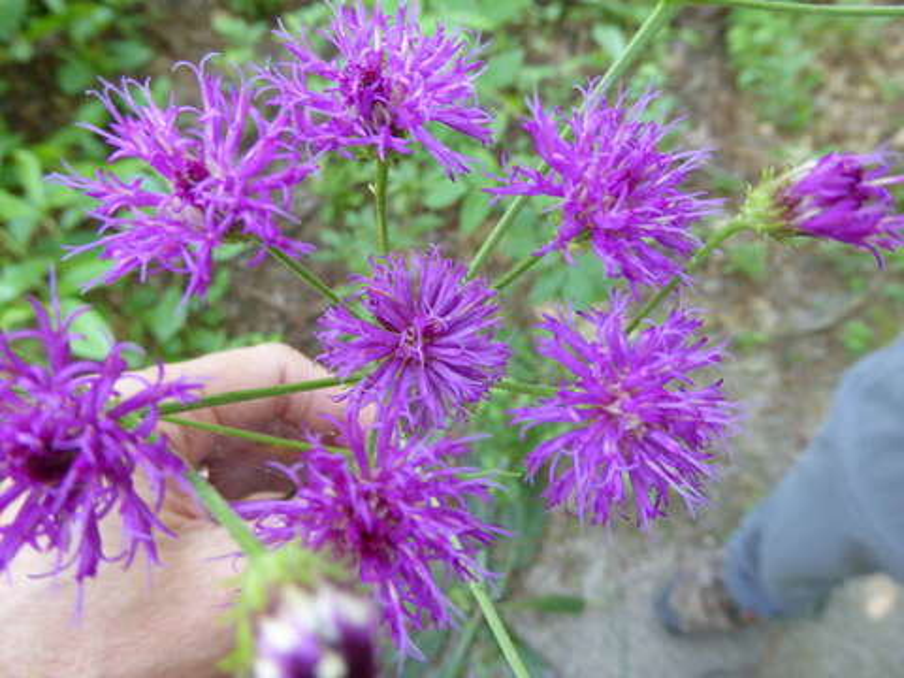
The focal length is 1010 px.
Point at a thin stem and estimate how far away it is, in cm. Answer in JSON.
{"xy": [255, 394], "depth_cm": 11.8}
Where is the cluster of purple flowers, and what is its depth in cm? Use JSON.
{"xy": [387, 516], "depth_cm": 11.9}
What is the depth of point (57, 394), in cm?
11.2
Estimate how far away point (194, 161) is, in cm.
12.3
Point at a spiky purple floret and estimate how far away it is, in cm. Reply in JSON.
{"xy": [191, 179], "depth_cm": 12.3}
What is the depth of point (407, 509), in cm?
11.7
